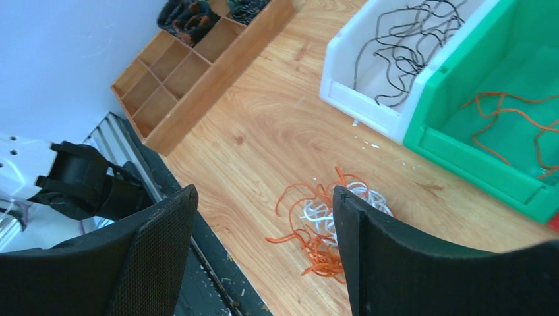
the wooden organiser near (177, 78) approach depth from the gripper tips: 36.5 centimeters
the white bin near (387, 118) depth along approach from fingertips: 13.2 centimeters
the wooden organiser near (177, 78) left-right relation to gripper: left
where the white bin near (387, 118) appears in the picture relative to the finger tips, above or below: above
